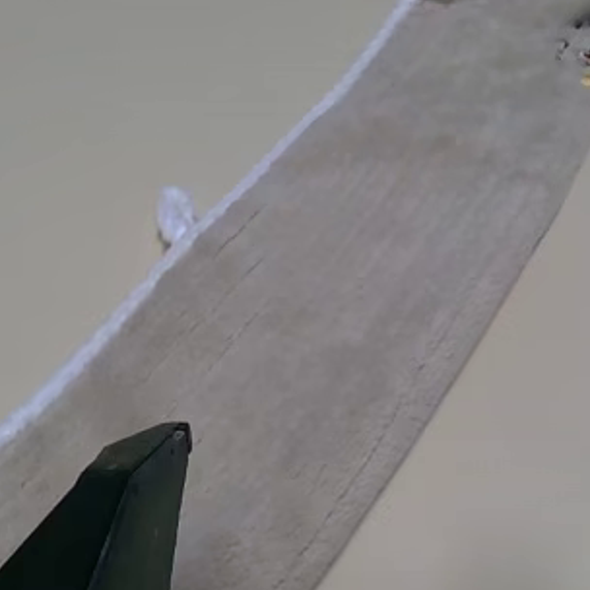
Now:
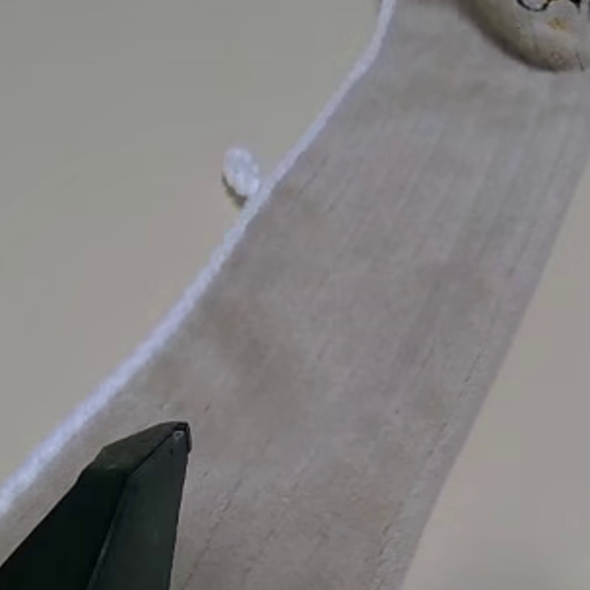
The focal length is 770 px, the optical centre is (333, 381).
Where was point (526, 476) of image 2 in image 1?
[442, 568]
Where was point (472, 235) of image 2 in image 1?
[423, 292]
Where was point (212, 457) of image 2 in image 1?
hidden
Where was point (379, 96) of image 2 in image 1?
[351, 131]
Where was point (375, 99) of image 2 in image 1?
[346, 135]
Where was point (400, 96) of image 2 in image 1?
[372, 133]
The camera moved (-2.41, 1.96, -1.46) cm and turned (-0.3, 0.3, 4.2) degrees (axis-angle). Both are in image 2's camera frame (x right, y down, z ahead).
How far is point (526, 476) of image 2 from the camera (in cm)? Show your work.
Same point in image 1: (442, 568)
Lens distortion: small
With the camera's turn undone = (442, 568) rotated by (0.3, -0.3, -4.2) degrees = (451, 555)
Disparity in y = 555 - 476 = 79 px
Pixels from centre = 555 - 381 = 174 px
Depth = (focal length * move down - pixels from centre * move ahead) / disparity = (770 * 1.96 - 174 * (-1.46)) / 79 = (1509.2 - (-254.04)) / 79 = 1763.24 / 79 = 22.3 cm
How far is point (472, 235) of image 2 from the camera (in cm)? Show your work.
Same point in image 1: (423, 292)
Lens distortion: small
With the camera's turn undone = (423, 292) rotated by (0.3, -0.3, -4.2) degrees = (412, 282)
Disparity in x = 412 - 472 = -60 px
Pixels from centre = 412 - 333 = 79 px
Depth = (focal length * move right - pixels from centre * move ahead) / disparity = (770 * (-2.41) - 79 * (-1.46)) / (-60) = (-1855.7 - (-115.34)) / (-60) = -1740.36 / (-60) = 29.0 cm
